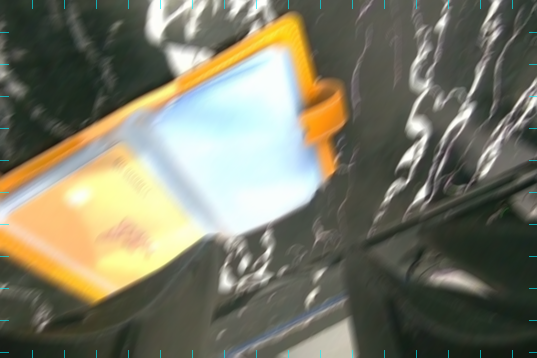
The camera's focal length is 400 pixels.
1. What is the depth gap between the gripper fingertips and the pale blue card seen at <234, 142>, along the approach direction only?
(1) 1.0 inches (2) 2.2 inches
2
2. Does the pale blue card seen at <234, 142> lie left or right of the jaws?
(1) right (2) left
2
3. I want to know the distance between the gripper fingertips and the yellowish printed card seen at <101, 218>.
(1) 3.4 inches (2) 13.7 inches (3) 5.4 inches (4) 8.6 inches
1
